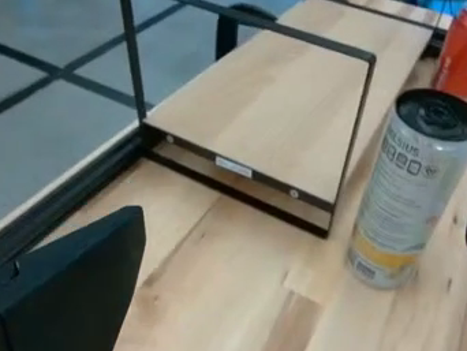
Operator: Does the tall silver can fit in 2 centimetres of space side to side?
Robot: no
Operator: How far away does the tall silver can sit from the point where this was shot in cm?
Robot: About 27.9 centimetres from the camera.
